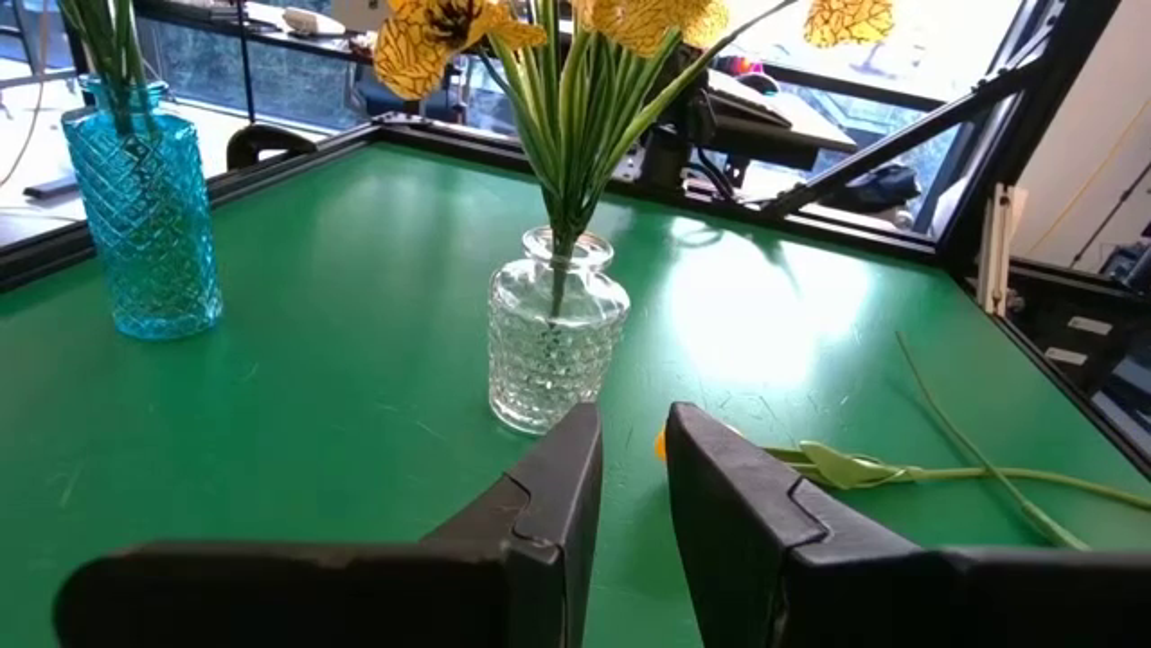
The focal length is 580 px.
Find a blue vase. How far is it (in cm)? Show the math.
Pixel: (133, 150)
Endpoints: (120, 95), (182, 336)
Size in the image = √((182 - 120)² + (336 - 95)²) = 249 px
Actual size ≈ 13.2 cm
Depth = focal length × actual size / size in the image = 580 × 13.2 / 249 = 30.7 cm
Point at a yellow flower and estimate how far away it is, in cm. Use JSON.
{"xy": [434, 27], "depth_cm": 13.3}
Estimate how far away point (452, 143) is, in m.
0.782
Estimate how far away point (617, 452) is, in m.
0.325
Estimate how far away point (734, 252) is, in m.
0.634
